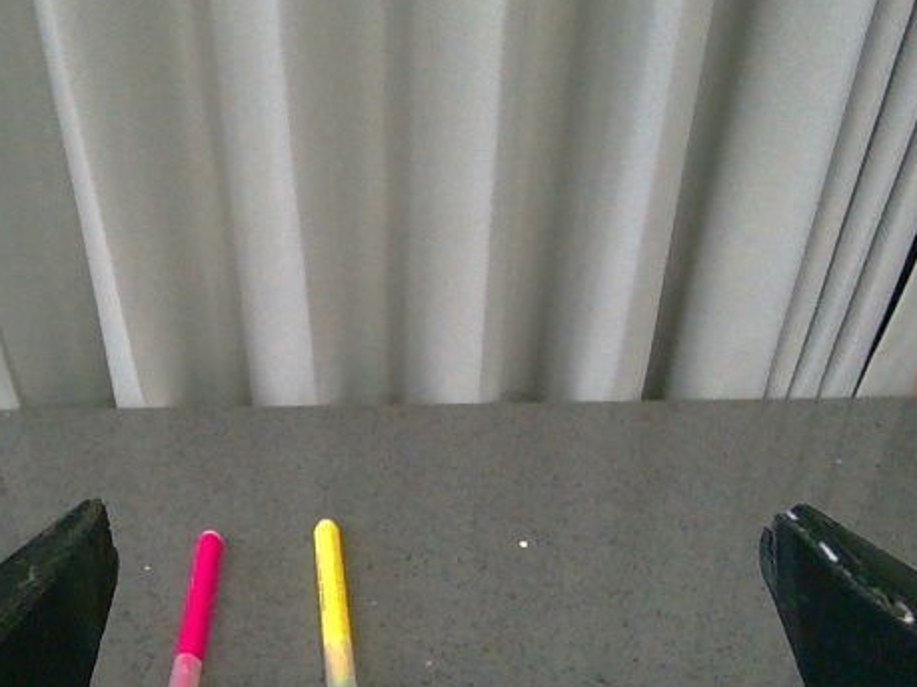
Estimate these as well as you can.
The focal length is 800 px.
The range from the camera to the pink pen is 42.8 cm.
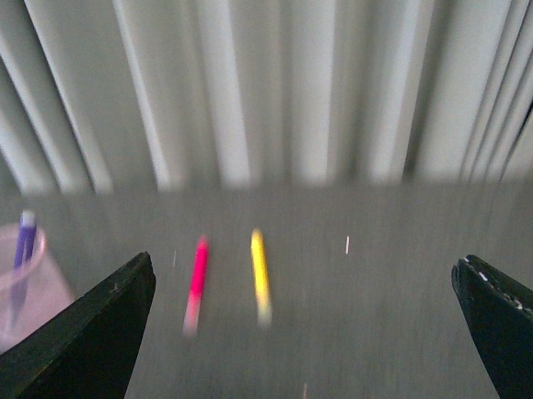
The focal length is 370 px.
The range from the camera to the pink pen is 45.7 cm.
